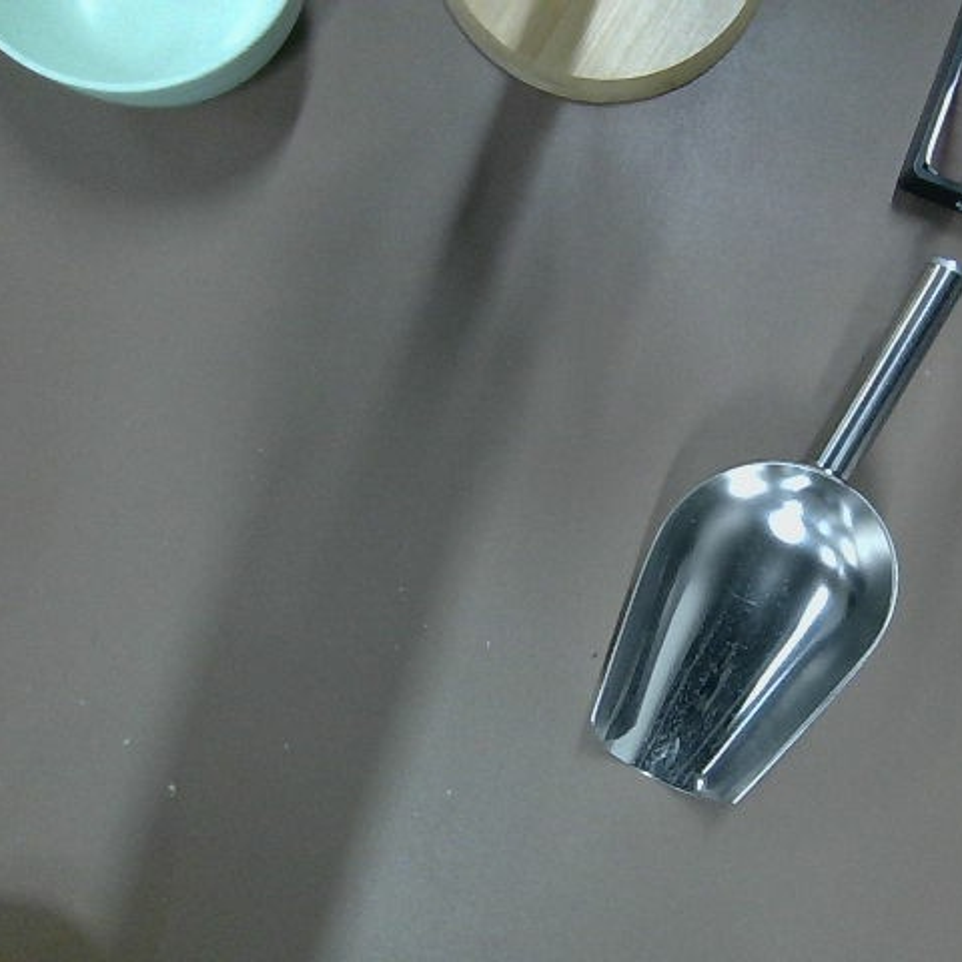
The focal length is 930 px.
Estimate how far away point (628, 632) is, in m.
0.379
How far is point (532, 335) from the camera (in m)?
0.398
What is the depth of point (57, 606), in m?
0.381
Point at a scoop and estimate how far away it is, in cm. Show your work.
Pixel: (754, 624)
Endpoints: (733, 468), (896, 598)
Size in the image = √((896 - 733)² + (598 - 468)²) = 208 px
Real size ≈ 8.1 cm
Distance = focal length × real size / size in the image = 930 × 8.1 / 208 = 36.2 cm
